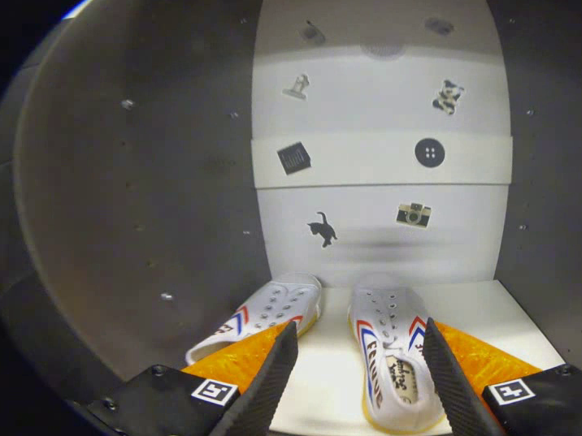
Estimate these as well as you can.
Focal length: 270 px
What is the distance between the camera and the point at (561, 201)?
15.7 centimeters
Depth of the pale back wall at pixel (380, 244) from the viewer?
33.9 centimeters
How far is the point at (376, 62) to the white shelf board at pixel (380, 161)?
15.5 centimeters
Tell me the distance from the viewpoint to the point at (540, 274).
18.8 centimeters
